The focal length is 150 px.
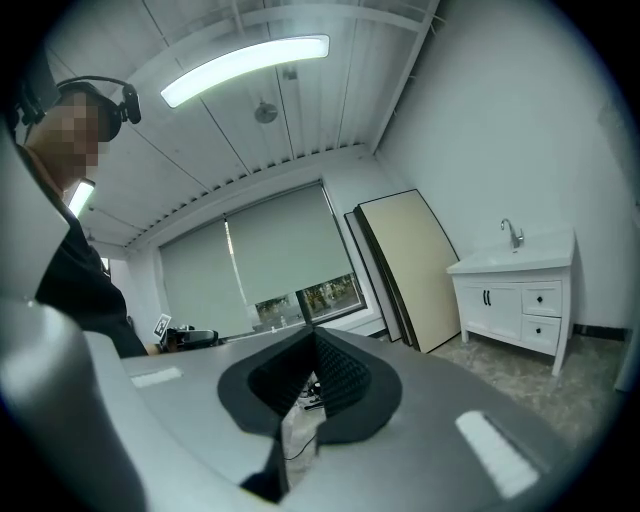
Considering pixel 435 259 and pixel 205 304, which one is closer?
pixel 435 259

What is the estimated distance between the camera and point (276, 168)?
219.1 centimetres

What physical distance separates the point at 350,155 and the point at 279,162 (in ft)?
3.85

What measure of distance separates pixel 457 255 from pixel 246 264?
9.834 feet

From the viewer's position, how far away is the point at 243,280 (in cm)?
229.2

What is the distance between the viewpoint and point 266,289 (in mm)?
2279

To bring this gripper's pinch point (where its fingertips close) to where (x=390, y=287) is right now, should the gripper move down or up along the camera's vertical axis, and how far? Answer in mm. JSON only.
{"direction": "down", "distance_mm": 351}

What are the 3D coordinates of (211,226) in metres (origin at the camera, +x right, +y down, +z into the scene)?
(-1.899, -0.484, 2.405)

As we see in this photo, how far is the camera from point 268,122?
1092mm

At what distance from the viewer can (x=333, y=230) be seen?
2.39m

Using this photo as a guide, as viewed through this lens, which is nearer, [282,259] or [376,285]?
[376,285]

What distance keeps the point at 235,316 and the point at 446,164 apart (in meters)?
3.57

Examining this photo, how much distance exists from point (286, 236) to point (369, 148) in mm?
2069

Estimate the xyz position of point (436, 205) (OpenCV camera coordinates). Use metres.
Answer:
(1.529, -0.607, 1.577)

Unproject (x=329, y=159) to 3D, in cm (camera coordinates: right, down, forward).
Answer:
(21.5, -151.6, 221.0)

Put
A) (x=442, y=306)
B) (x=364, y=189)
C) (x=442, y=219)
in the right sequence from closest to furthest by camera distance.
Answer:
(x=442, y=306)
(x=442, y=219)
(x=364, y=189)

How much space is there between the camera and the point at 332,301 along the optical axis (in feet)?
7.57

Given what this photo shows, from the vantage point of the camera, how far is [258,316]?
2248mm

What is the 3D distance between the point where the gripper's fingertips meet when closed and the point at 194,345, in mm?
349

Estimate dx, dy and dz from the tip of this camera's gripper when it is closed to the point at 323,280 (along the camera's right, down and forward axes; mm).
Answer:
(120, 371, 2205)

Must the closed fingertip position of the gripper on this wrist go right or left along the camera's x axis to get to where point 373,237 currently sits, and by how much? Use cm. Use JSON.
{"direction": "right", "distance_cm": 67.5}

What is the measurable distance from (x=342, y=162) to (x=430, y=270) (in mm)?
2108

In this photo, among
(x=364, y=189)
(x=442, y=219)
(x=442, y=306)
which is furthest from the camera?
(x=364, y=189)

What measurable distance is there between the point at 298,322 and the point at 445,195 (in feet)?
8.75

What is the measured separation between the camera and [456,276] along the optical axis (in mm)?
1081

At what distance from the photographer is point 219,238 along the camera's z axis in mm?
2376

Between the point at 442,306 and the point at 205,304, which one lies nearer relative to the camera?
the point at 442,306
